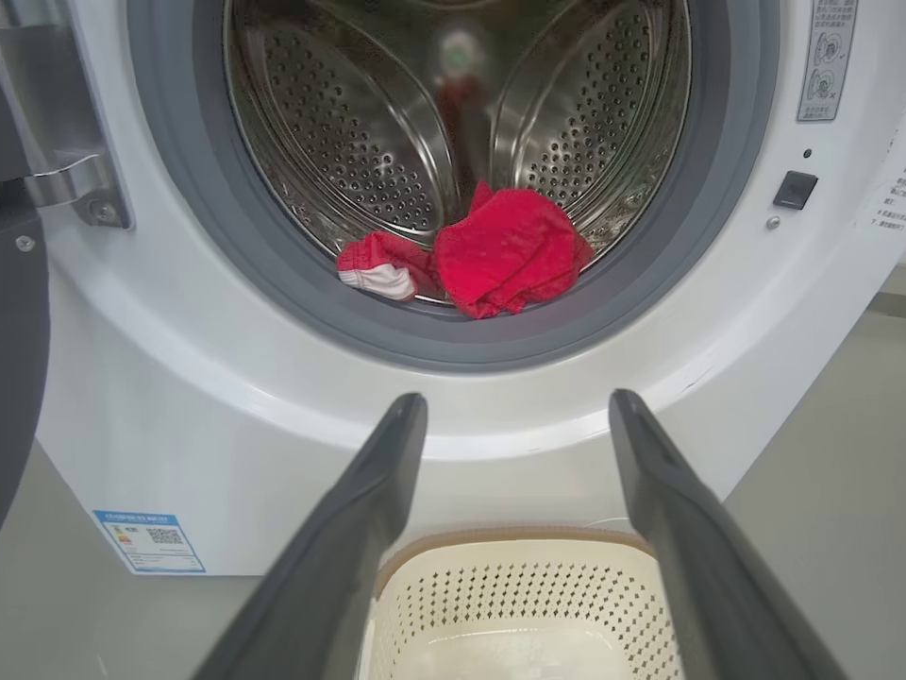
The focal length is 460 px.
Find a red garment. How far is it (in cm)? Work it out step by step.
Position in the image: (513, 253)
Opposite edges: (462, 311), (551, 202)
Apparent size = sqrt((551 - 462)**2 + (311 - 202)**2) = 141 px
Physical size ~ 11.3 cm
Distance from the camera = focal length * physical size / apparent size = 460 * 11.3 / 141 = 36.9 cm
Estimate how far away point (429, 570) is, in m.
0.437
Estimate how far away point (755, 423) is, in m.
0.411
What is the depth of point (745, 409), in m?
0.395
